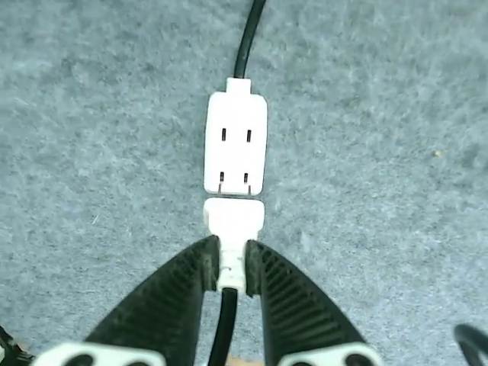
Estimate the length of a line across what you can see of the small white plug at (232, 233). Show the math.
Real span ≈ 3.4 cm
Edge pixels: (230, 288), (234, 199)
Span in the image = √((234 - 230)² + (288 - 199)²) = 89 px
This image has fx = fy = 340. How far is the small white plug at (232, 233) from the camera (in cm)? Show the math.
Depth = focal length · real span / span in the image = 340 · 3.4 / 89 = 13.0 cm
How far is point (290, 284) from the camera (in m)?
0.100
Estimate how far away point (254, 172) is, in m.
0.170
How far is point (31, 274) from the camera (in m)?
0.220
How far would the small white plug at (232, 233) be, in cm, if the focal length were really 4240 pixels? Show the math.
Depth = focal length · real span / span in the image = 4240 · 3.4 / 89 = 162.0 cm
